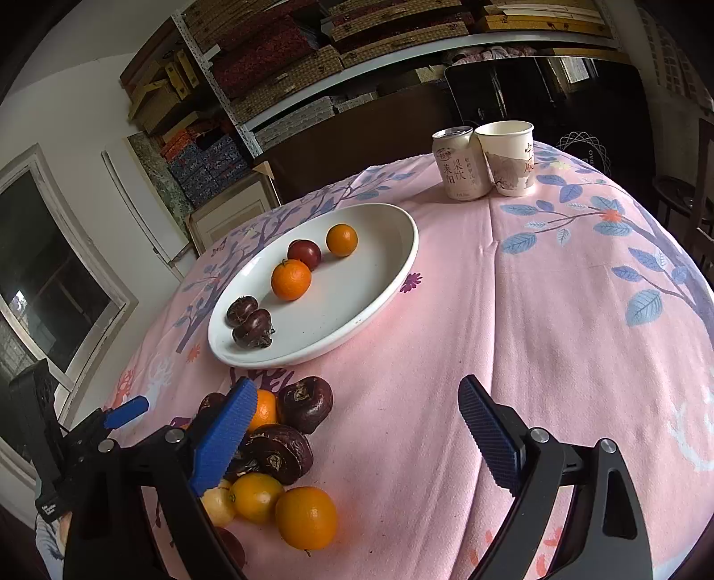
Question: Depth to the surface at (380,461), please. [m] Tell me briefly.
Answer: The distance from the camera to the surface at (380,461) is 0.148 m.

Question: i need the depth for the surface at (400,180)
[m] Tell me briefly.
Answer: Measured from the camera, the surface at (400,180) is 0.446 m away.

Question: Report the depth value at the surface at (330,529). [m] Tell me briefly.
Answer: Looking through the camera, the surface at (330,529) is about 0.111 m away.

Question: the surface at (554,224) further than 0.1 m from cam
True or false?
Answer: True.

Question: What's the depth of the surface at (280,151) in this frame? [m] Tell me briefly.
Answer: The distance from the camera to the surface at (280,151) is 1.073 m.

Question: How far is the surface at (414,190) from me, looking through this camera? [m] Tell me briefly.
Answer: The distance between the lens and the surface at (414,190) is 0.396 m.

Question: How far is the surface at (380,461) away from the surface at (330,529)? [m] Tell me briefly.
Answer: As the crow flies, the surface at (380,461) to the surface at (330,529) is 0.054 m.

